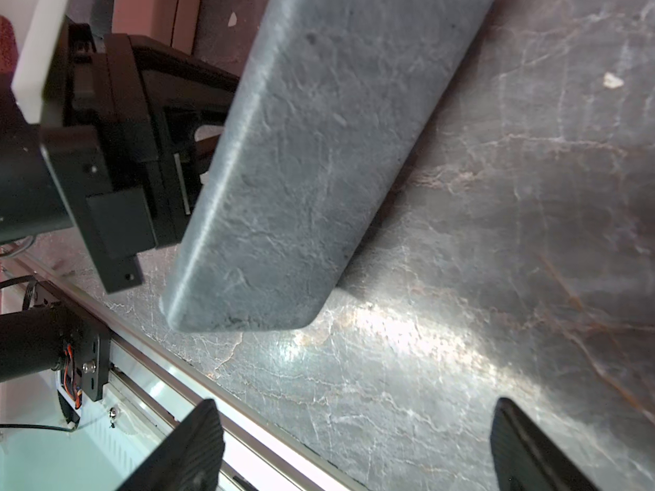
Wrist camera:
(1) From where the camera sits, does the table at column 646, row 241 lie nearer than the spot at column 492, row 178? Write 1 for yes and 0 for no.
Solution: 1
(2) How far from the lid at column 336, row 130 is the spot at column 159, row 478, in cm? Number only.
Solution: 10.0
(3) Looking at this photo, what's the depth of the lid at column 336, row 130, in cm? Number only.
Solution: 12.2
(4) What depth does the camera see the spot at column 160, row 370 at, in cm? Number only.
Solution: 31.7
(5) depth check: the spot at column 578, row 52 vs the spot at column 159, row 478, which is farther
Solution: spot at column 578, row 52
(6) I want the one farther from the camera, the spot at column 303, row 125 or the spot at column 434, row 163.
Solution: spot at column 434, row 163
